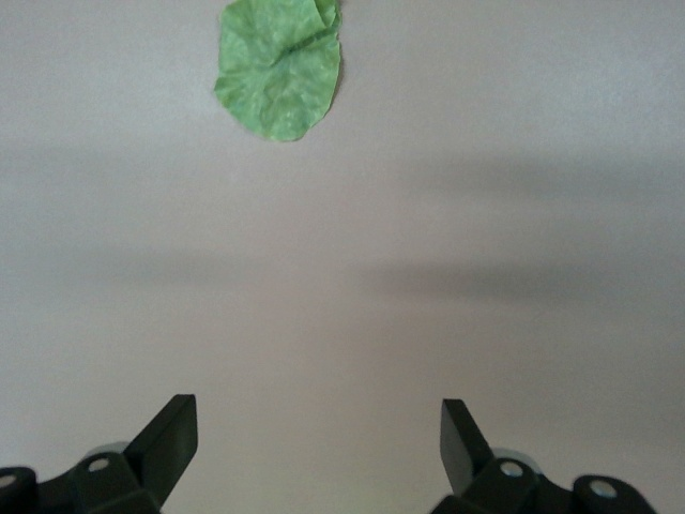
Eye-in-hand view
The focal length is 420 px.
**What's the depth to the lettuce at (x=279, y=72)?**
33.8 cm

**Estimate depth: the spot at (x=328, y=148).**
36.0 cm

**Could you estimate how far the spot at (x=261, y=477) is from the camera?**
48.2 cm

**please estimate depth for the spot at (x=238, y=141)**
36.3 cm

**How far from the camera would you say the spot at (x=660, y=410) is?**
41.4 cm

